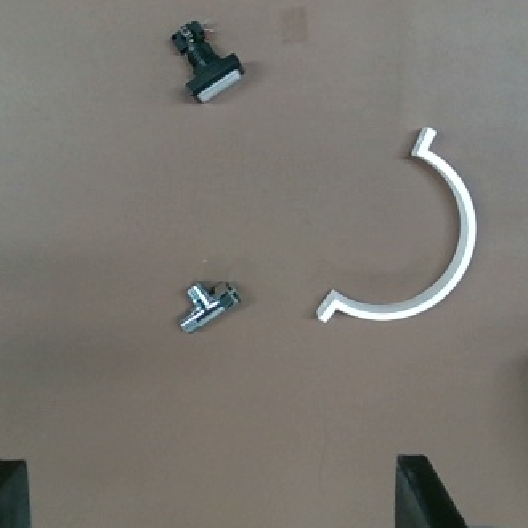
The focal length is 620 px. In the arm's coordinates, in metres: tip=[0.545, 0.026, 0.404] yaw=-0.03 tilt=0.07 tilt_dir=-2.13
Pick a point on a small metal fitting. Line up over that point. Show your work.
Small metal fitting: at (212, 302)
Going straight down, the gripper lands at: (260, 237)
Gap right in the image ≈ -0.043 m
Gap up in the image ≈ -0.055 m
Image right, in the arm's axes = (cos(yaw), sin(yaw)) = (cos(-0.03), sin(-0.03)) = (1.000, -0.030)
Image up, in the arm's axes = (-sin(yaw), cos(yaw)) = (0.030, 1.000)
Move = gap right × image right + gap up × image up = -0.043 × (1.000, -0.030) + (-0.055) × (0.030, 1.000) = (-0.045, -0.054) m
Target = tip + move = (0.545, 0.026) + (-0.045, -0.054) = (0.500, -0.028) m
Distance to move = √((-0.045)² + (-0.054)²) = 0.070 m
Lined up already (within 0.02 m)? 0.070 ≥ 0.02, so no
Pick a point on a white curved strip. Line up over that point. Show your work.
White curved strip: at (434, 294)
Going straight down, the gripper lands at: (260, 237)
Gap right in the image ≈ 0.155 m
Gap up in the image ≈ -0.052 m
Image right, in the arm's axes = (cos(yaw), sin(yaw)) = (cos(-0.03), sin(-0.03)) = (1.000, -0.030)
Image up, in the arm's axes = (-sin(yaw), cos(yaw)) = (0.030, 1.000)
Move = gap right × image right + gap up × image up = 0.155 × (1.000, -0.030) + (-0.052) × (0.030, 1.000) = (0.153, -0.057) m
Target = tip + move = (0.545, 0.026) + (0.153, -0.057) = (0.698, -0.031) m
Distance to move = √(0.153² + (-0.057)²) = 0.163 m
Lined up already (within 0.02 m)? 0.163 ≥ 0.02, so no
